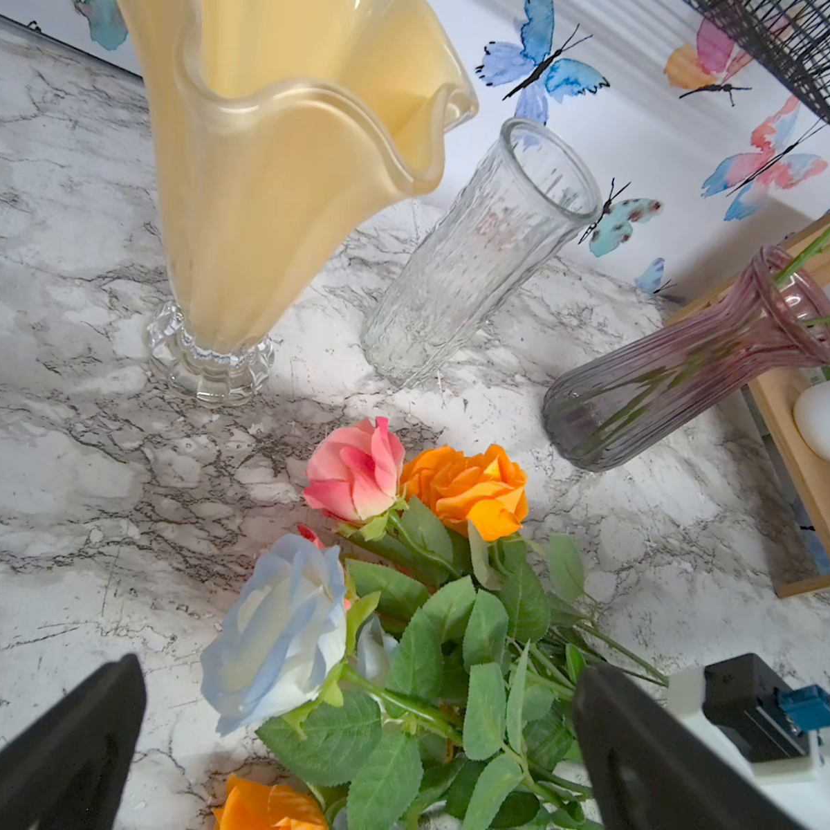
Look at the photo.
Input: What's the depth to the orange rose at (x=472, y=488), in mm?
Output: Maybe 286 millimetres.
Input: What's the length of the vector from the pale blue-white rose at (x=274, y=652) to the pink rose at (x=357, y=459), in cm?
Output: I'd say 10.8 centimetres.
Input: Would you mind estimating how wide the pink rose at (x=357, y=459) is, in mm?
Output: 52 millimetres
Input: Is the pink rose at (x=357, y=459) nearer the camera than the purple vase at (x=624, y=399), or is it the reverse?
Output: The pink rose, I think.
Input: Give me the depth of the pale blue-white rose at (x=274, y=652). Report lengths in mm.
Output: Maybe 180 millimetres.
